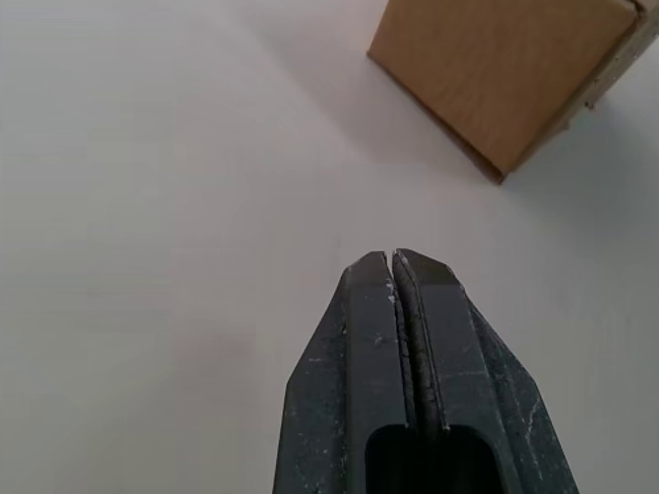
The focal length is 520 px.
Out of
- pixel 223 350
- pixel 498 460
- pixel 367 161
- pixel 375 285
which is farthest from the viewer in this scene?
pixel 367 161

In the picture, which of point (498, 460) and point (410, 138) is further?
point (410, 138)

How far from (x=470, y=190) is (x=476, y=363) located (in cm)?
12.7

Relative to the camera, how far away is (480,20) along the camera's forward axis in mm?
158

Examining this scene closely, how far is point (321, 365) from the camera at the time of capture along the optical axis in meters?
0.067

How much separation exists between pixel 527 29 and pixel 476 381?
0.125m

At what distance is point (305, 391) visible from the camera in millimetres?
65

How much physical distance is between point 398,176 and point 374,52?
5.4 cm

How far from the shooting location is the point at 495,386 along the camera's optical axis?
6.4 centimetres

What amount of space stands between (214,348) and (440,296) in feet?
0.214

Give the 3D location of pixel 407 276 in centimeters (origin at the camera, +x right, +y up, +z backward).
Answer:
(1.2, -0.4, -8.0)

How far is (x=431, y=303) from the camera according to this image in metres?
0.072

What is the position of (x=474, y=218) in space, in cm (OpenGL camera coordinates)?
(4.9, 1.0, -17.6)

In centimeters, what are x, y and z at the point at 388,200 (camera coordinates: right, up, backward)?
(1.9, 1.5, -16.8)

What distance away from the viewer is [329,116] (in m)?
0.178

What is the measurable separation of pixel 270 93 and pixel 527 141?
0.286ft

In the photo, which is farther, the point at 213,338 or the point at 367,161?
the point at 367,161

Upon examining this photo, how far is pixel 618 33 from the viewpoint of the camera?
0.131 metres

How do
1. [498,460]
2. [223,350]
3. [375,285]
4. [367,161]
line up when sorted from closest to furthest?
[498,460]
[375,285]
[223,350]
[367,161]

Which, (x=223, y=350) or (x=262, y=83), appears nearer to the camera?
(x=223, y=350)

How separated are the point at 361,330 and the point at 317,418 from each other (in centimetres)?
1.3

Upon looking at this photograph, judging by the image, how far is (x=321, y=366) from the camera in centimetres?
6.7

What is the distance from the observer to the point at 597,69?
0.139 m
